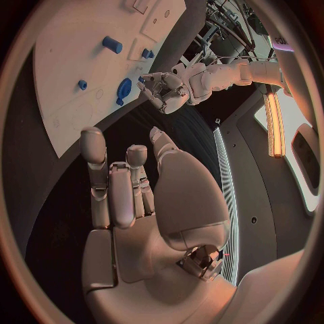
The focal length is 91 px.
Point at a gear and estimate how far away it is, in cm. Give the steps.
Pixel: (123, 88)
Opposite edges: (117, 103), (129, 79)
Apparent size = sqrt((129 - 117)^2 + (103 - 79)^2) = 27 px
Actual size ≈ 7.7 cm
Distance = focal length * actual size / apparent size = 91 * 7.7 / 27 = 26.0 cm
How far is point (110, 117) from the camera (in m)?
0.32
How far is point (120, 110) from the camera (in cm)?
36.6
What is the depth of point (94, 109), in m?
0.19
